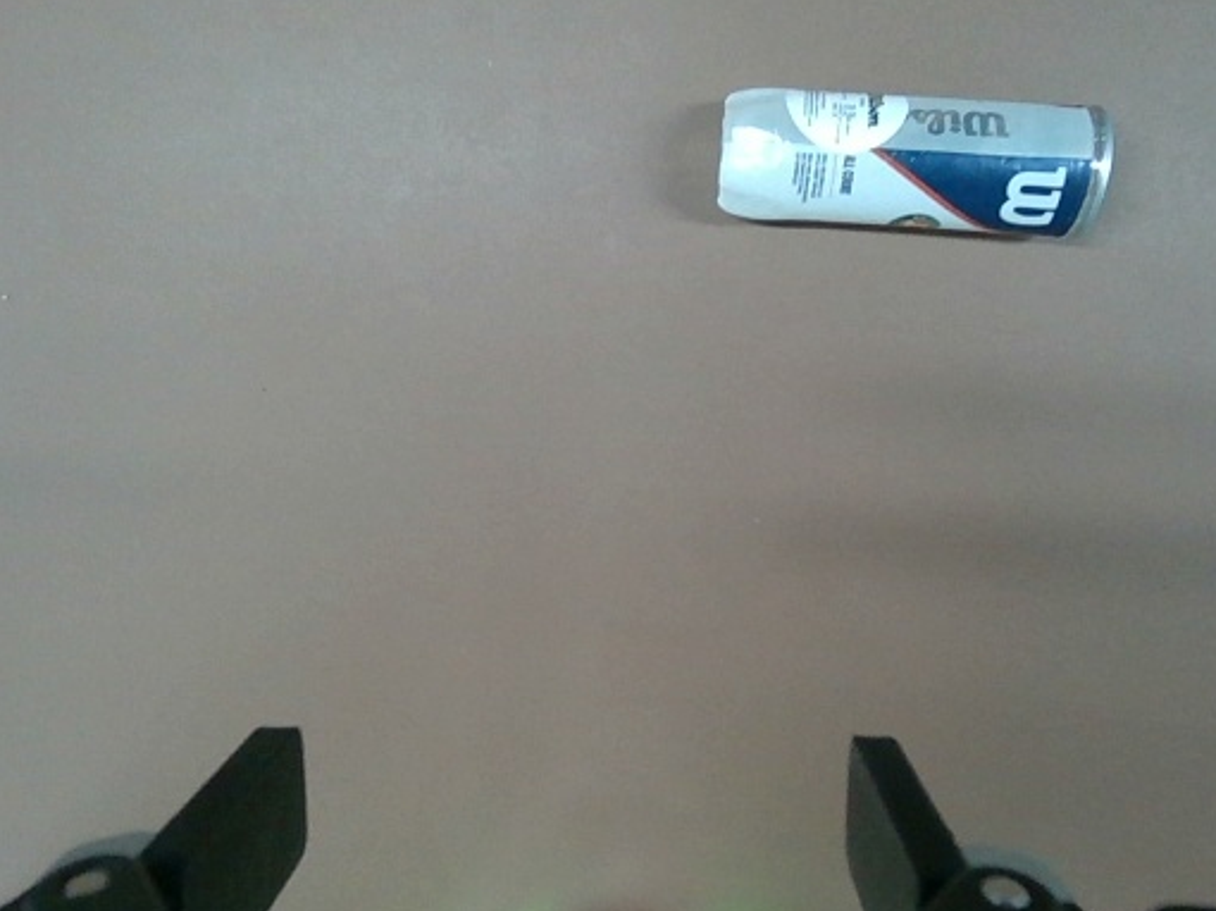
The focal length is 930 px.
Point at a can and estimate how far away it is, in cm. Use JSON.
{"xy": [997, 168], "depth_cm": 51.5}
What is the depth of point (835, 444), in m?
0.628
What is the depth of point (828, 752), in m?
0.675
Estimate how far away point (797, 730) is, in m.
0.673
